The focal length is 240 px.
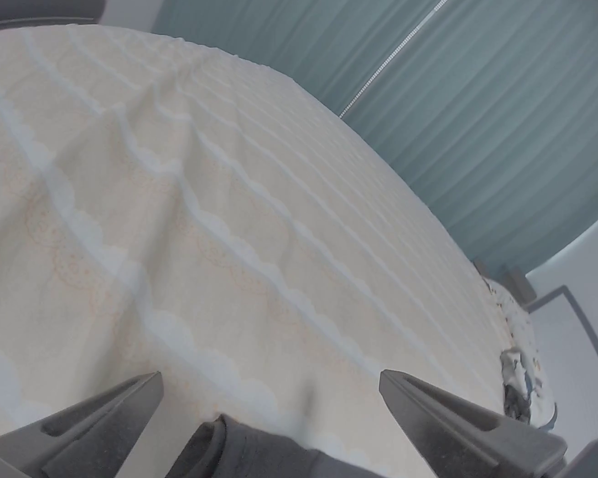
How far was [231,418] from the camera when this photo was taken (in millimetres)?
91

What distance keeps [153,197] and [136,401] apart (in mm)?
122

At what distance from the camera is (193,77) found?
0.327 metres

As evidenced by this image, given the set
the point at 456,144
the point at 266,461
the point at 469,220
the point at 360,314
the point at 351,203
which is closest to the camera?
the point at 266,461

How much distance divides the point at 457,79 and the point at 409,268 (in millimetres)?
1407

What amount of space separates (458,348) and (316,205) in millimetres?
337

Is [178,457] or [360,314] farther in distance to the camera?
[360,314]

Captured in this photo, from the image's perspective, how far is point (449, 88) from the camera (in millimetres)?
1136

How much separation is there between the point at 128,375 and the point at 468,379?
0.453 m

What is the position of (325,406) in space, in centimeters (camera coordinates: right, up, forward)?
(1.9, -10.4, 12.8)

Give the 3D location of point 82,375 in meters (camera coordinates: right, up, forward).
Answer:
(-0.085, -0.053, 0.061)

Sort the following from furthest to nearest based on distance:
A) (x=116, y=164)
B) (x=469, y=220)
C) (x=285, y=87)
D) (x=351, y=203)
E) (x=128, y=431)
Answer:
1. (x=469, y=220)
2. (x=285, y=87)
3. (x=351, y=203)
4. (x=116, y=164)
5. (x=128, y=431)

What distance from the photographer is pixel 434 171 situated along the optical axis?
1380 mm

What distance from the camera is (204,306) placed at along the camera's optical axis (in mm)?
120

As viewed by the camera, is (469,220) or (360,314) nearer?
(360,314)

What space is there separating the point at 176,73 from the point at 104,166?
273mm

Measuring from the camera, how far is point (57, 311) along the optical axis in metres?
0.067

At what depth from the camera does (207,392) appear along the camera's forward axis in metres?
0.092

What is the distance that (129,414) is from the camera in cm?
5.3

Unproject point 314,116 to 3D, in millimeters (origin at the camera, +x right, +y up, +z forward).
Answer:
(53, 374, 693)

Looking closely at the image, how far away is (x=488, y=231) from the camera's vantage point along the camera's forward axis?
4.684ft

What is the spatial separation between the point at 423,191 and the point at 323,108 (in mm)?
874
